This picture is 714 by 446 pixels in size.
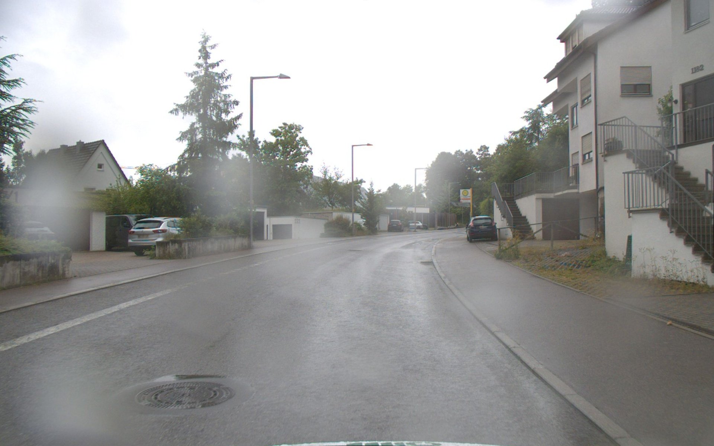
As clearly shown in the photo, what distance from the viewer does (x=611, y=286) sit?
1309 cm

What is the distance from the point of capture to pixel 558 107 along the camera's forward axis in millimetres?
39085

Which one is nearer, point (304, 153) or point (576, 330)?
point (576, 330)

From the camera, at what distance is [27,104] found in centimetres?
2194

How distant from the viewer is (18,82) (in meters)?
21.8

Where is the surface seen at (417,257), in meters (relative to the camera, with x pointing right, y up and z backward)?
(2.38, -1.59, -26.44)

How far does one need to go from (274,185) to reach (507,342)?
58.0 metres

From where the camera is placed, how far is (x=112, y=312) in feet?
32.5

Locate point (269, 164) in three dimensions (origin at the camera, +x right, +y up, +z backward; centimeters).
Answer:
(-1028, 569, -6587)

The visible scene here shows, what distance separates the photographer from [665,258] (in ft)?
44.8

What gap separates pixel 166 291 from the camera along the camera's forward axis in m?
13.0

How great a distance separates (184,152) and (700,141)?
2300 cm

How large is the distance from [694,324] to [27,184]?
3585 centimetres

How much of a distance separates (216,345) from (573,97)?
32512mm

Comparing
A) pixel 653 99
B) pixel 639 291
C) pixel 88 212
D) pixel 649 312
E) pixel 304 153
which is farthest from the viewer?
pixel 304 153

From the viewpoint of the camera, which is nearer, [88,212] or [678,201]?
[678,201]

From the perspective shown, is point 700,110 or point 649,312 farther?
point 700,110

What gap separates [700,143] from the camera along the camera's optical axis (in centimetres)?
1602

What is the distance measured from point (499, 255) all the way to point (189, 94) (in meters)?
18.0

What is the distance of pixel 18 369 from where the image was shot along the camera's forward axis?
6172 millimetres

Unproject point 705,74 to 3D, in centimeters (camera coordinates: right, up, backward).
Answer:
(1011, 407, -1771)

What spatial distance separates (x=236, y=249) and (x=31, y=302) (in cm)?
1676

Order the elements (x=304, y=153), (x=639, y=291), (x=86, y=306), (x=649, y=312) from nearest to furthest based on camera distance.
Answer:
(x=649, y=312), (x=86, y=306), (x=639, y=291), (x=304, y=153)
